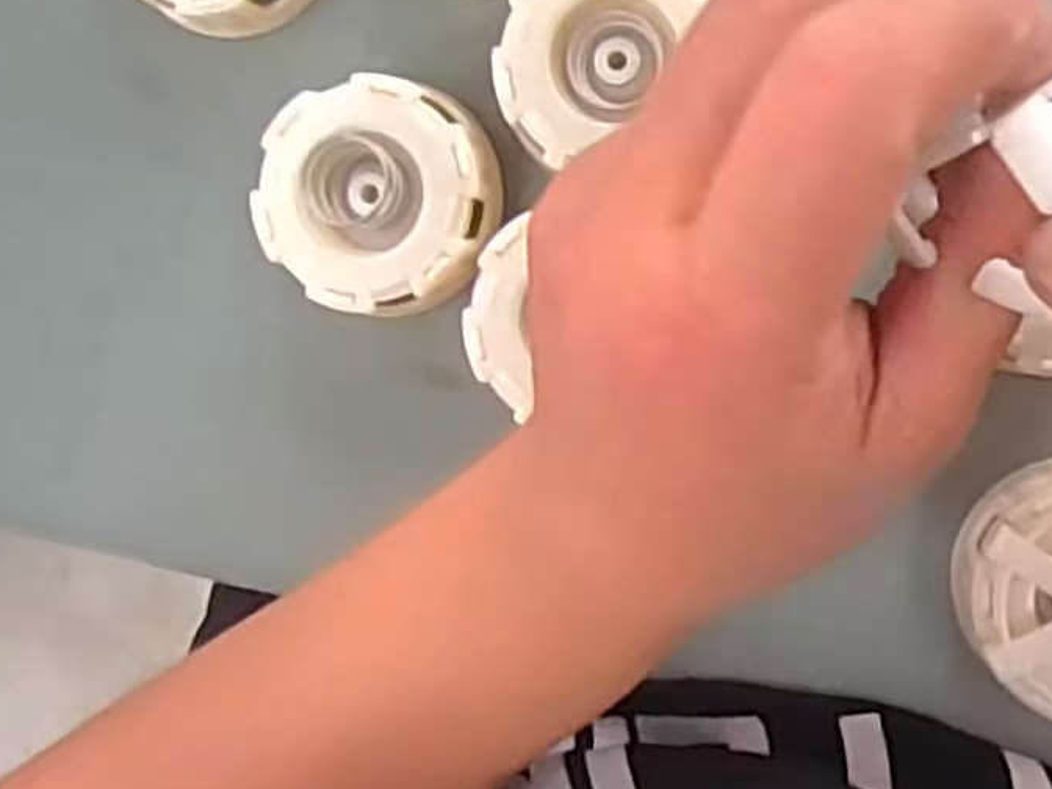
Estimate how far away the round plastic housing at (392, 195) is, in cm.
28.4
